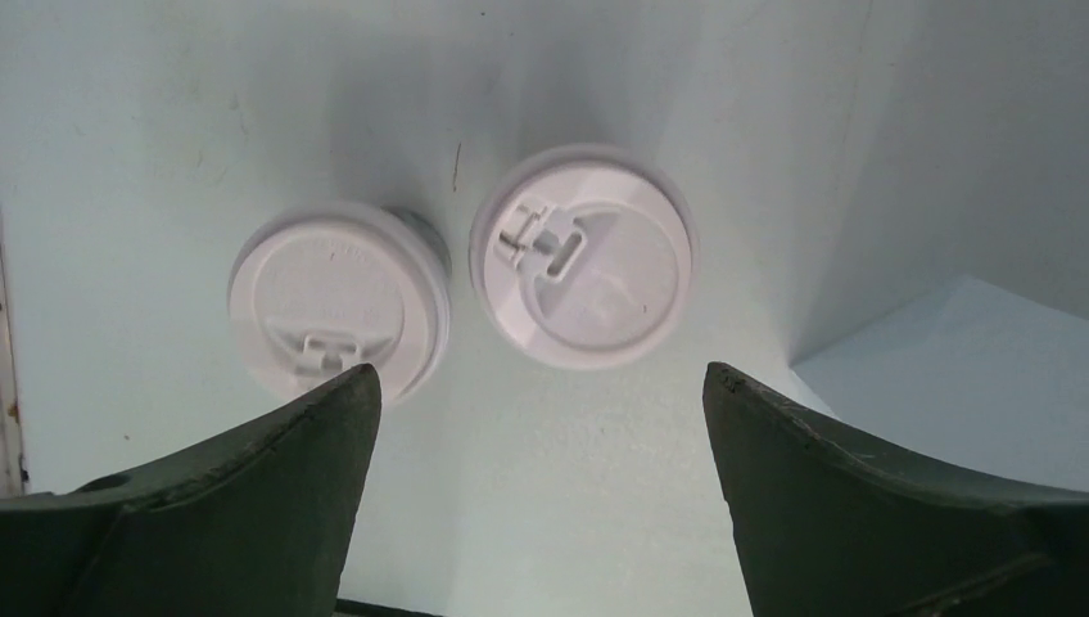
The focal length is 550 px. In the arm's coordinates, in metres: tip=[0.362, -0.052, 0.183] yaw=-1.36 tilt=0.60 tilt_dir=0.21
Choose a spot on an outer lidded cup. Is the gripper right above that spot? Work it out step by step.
Outer lidded cup: pixel (340, 310)
Going straight down, the gripper lands at: (542, 309)
Gap right in the picture ≈ -0.079 m
Gap up in the picture ≈ 0.000 m
Picture right, in the arm's axes = (cos(yaw), sin(yaw)) = (cos(-1.36), sin(-1.36)) = (0.209, -0.978)
Picture up, in the arm's axes = (-sin(yaw), cos(yaw)) = (0.978, 0.209)
Move = gap right * picture right + gap up * picture up = -0.079 * (0.209, -0.978) + 0.000 * (0.978, 0.209) = (-0.017, 0.077) m
Goal = tip + move = (0.362, -0.052) + (-0.017, 0.077) = (0.345, 0.025) m
Length of the move = sqrt((-0.017)^2 + 0.077^2) = 0.079 m
Lined up (within 0.02 m)? 0.079 >= 0.02, so no
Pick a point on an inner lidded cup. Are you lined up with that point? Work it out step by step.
Inner lidded cup: pixel (583, 257)
Going straight down, the gripper lands at: (542, 309)
Gap right in the picture ≈ 0.016 m
Gap up in the picture ≈ 0.020 m
Picture right, in the arm's axes = (cos(yaw), sin(yaw)) = (cos(-1.36), sin(-1.36)) = (0.209, -0.978)
Picture up, in the arm's axes = (-sin(yaw), cos(yaw)) = (0.978, 0.209)
Move = gap right * picture right + gap up * picture up = 0.016 * (0.209, -0.978) + 0.020 * (0.978, 0.209) = (0.023, -0.011) m
Goal = tip + move = (0.362, -0.052) + (0.023, -0.011) = (0.385, -0.063) m
Length of the move = sqrt(0.023^2 + (-0.011)^2) = 0.025 m
Lined up (within 0.02 m)? 0.025 >= 0.02, so no
